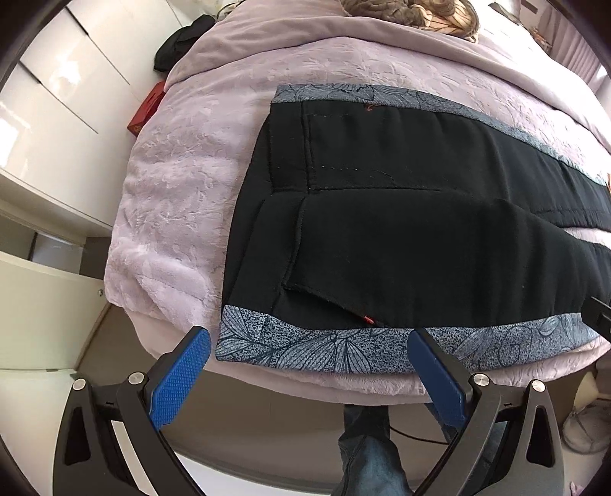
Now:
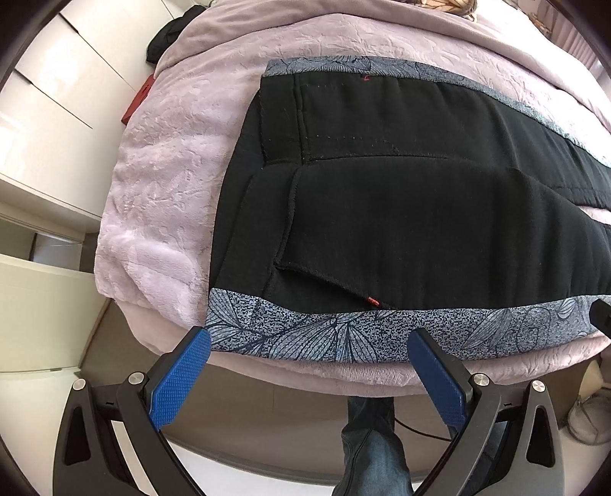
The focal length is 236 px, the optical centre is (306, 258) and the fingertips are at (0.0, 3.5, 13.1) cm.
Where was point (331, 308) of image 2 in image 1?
[331, 325]
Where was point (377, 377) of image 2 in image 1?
[371, 386]
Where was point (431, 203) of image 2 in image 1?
[423, 232]
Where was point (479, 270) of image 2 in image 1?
[465, 292]
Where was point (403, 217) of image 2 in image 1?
[397, 245]
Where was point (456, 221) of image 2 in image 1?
[445, 248]
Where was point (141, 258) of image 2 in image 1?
[155, 273]
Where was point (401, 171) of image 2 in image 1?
[397, 203]
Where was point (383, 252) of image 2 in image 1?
[378, 276]
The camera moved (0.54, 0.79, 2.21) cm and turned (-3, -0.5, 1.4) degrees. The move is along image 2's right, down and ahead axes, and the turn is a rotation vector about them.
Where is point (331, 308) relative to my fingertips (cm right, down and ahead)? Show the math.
In image 1: (331, 325)
Lens distortion: small
Corrected for the turn = (331, 325) rotated by (3, 0.5, -1.4) degrees = (334, 311)
Shift in x = 334 - 331 = 3 px, too small to triangulate
Estimated depth ~ 15.9 cm
Right of the camera = (x - centre x) * depth / focal length = (331 - 306) * 15.9 / 236 = 1.7 cm
Down from the camera = (y - centre y) * depth / focal length = (308 - 258) * 15.9 / 236 = 3.4 cm
Offset = (right, down, depth) - fingertips = (1.7, 3.4, 15.9) - (0.0, 3.5, 13.1) = (1.7, -0.1, 2.8) cm
If I closed now, would that point be between the fingertips? no
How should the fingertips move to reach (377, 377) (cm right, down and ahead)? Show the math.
In image 1: (371, 386)
Lens distortion: too large to triangulate
Estimated depth ~ 15.3 cm
Right of the camera ~ 5.3 cm
Down from the camera ~ 8.8 cm
Offset = (right, down, depth) - fingertips = (5.3, 8.8, 15.3) - (0.0, 3.5, 13.1) = (5.3, 5.3, 2.2) cm
If I closed now, would that point be between the fingertips? no
